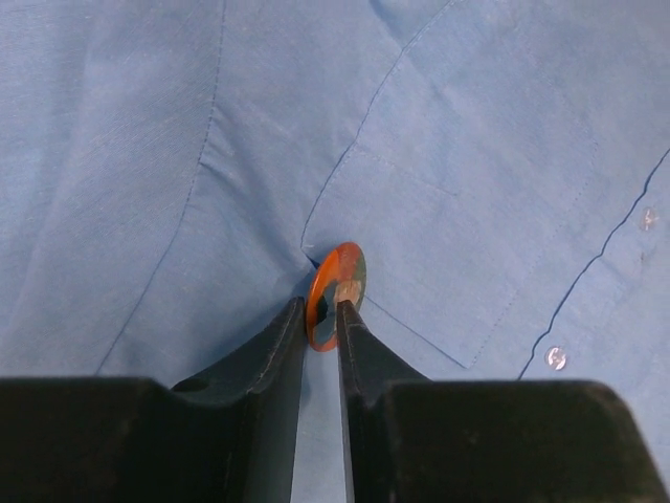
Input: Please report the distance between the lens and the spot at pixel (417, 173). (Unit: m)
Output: Roughly 0.172 meters.
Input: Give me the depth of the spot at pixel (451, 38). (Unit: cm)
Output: Close to 16.5 centimeters.
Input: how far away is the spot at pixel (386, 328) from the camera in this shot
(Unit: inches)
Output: Maybe 7.1 inches.
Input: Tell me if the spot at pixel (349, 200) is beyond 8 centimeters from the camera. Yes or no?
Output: yes
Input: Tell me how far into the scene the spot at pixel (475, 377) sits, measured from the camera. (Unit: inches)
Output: Depth: 7.9 inches.
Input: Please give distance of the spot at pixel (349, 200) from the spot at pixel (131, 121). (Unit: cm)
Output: 8.3 centimeters or so.
